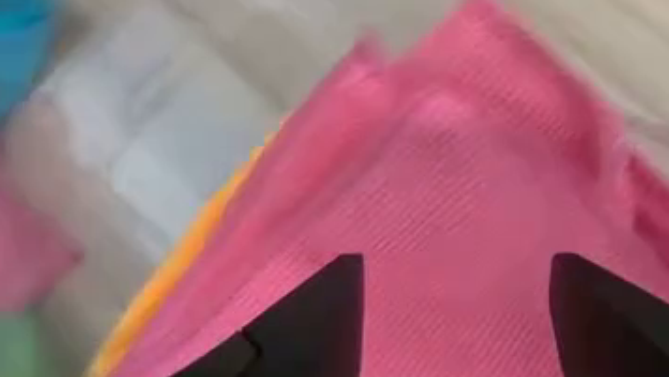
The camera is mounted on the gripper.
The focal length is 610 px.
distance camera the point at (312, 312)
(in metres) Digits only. 0.080
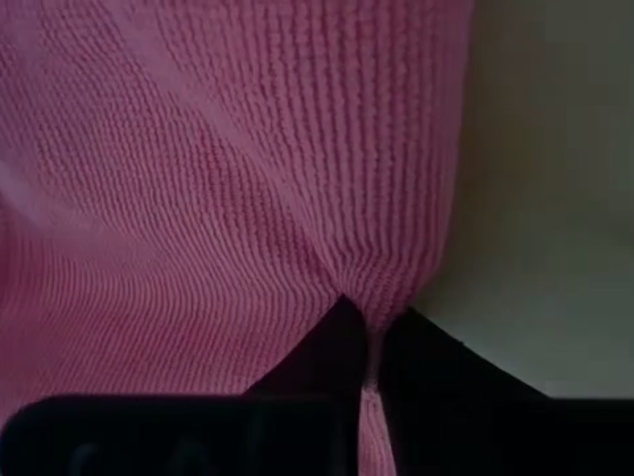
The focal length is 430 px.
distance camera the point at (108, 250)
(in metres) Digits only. 0.136
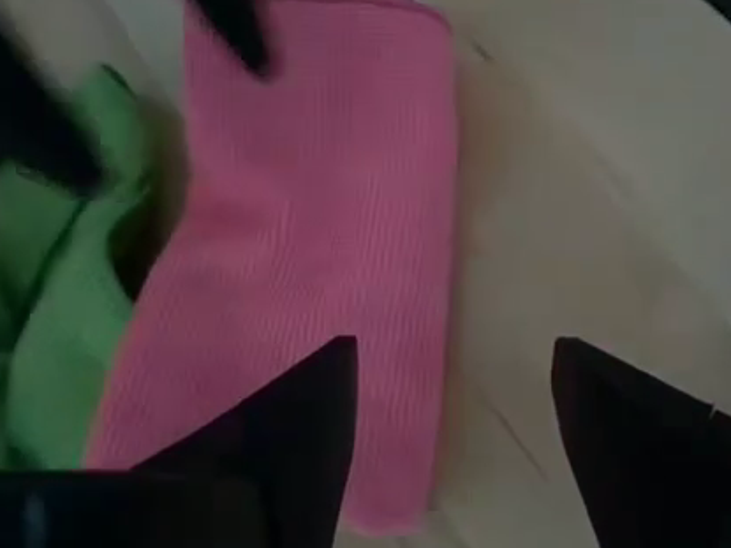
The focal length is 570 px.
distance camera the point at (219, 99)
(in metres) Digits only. 0.159
